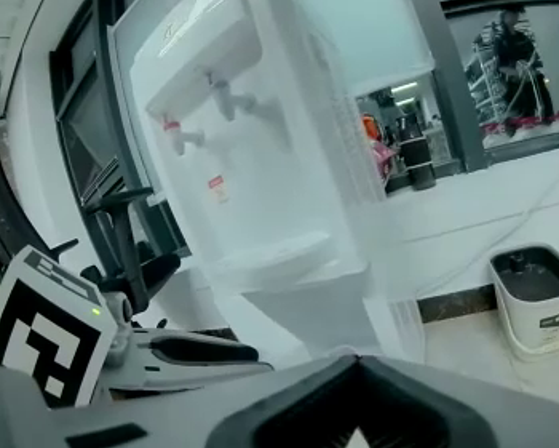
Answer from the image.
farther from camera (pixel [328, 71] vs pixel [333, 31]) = Pixel [333, 31].
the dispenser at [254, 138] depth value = 32.9 cm.
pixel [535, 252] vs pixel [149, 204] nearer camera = Pixel [535, 252].
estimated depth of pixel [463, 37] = 62.0 cm.
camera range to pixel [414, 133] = 63.4 cm.
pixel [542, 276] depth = 34.1 cm.
